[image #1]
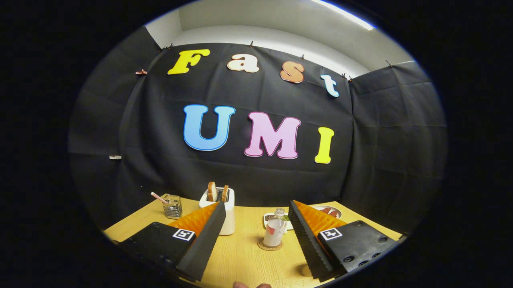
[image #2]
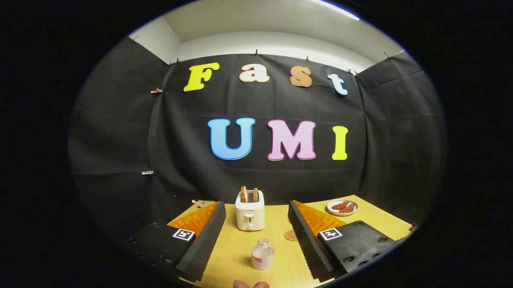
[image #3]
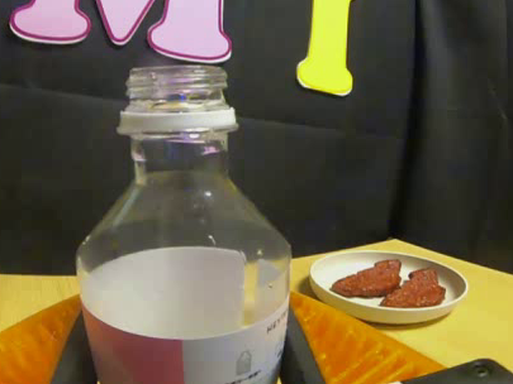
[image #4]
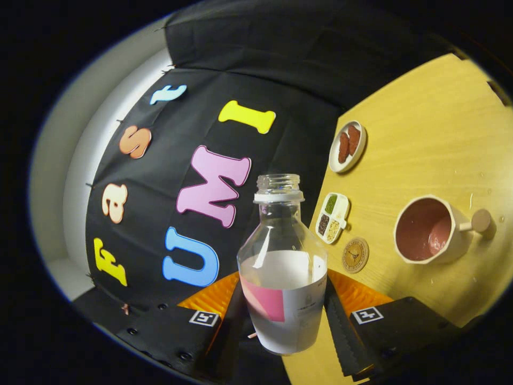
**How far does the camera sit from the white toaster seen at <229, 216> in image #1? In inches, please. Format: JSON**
{"answer_in": 14.6}

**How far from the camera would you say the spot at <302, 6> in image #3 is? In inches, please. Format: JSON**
{"answer_in": 27.5}

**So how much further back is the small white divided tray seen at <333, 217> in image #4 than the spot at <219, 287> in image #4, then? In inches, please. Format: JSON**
{"answer_in": 16.6}

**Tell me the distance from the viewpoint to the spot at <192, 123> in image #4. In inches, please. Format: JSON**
{"answer_in": 31.5}

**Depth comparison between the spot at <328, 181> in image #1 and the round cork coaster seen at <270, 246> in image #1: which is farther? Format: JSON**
{"answer": "spot at <328, 181> in image #1"}

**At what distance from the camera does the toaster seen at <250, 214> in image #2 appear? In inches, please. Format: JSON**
{"answer_in": 17.4}

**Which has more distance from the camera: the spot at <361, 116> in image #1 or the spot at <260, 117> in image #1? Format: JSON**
{"answer": "spot at <361, 116> in image #1"}

